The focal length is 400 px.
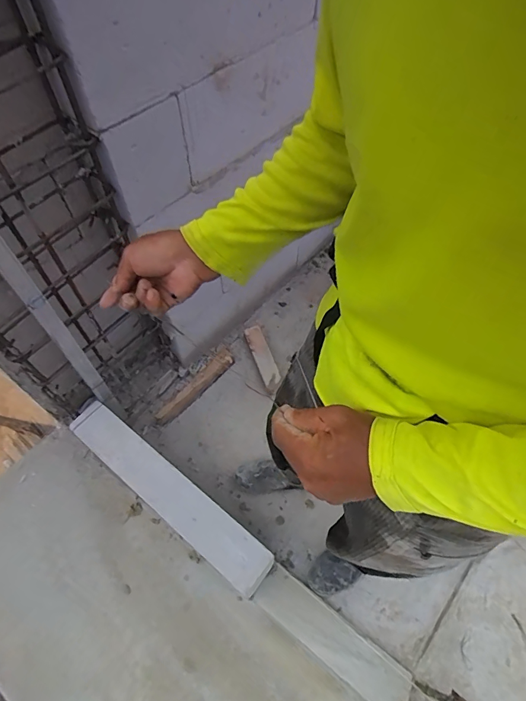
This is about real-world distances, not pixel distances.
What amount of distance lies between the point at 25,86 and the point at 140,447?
2.437 ft

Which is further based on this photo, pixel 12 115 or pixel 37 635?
pixel 37 635

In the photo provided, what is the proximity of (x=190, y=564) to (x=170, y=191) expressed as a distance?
93.5 centimetres

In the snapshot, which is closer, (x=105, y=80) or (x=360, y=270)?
(x=360, y=270)

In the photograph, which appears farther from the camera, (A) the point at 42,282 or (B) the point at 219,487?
(B) the point at 219,487

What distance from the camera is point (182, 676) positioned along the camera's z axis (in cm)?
93.7

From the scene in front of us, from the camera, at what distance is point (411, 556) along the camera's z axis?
501 millimetres

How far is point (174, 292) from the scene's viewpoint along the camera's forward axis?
44.4 centimetres

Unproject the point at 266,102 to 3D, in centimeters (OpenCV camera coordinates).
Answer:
(0.8, -56.4, 92.5)

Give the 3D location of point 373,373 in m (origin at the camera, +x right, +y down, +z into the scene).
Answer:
(0.096, 0.020, 0.351)

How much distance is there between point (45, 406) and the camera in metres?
1.158

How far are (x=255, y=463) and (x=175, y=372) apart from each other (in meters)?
0.412

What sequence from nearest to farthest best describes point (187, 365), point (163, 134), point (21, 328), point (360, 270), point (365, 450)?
point (360, 270), point (365, 450), point (163, 134), point (21, 328), point (187, 365)

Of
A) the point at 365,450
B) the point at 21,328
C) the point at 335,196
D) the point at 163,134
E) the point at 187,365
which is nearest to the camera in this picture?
the point at 365,450

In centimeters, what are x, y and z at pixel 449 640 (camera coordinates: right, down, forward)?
(45.4, 70.8, 97.1)

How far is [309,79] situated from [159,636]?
1.392 m

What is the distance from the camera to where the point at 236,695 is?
927 millimetres

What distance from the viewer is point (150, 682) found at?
3.076ft

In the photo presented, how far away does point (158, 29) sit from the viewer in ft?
2.108

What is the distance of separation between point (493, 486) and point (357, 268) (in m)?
0.177

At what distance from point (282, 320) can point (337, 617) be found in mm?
935

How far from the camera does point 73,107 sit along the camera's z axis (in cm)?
62.9

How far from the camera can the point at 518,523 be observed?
0.270m
